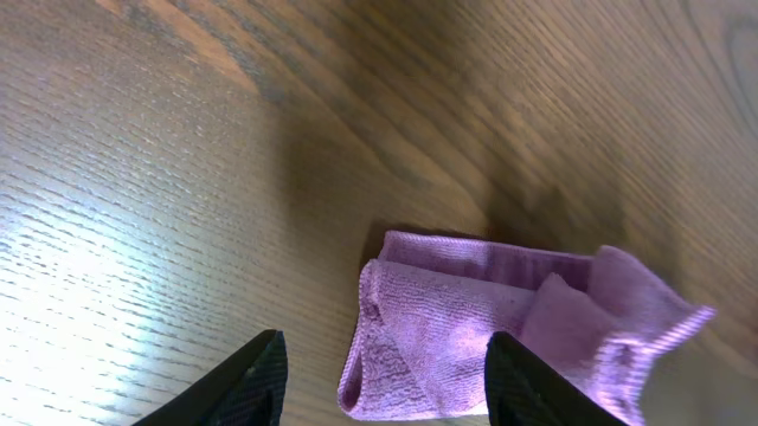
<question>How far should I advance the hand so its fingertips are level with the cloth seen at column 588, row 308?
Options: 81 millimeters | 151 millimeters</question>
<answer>81 millimeters</answer>
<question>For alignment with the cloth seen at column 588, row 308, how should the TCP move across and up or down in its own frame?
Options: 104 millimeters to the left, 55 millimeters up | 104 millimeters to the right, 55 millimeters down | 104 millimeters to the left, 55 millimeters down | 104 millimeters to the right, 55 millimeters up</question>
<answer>104 millimeters to the right, 55 millimeters down</answer>
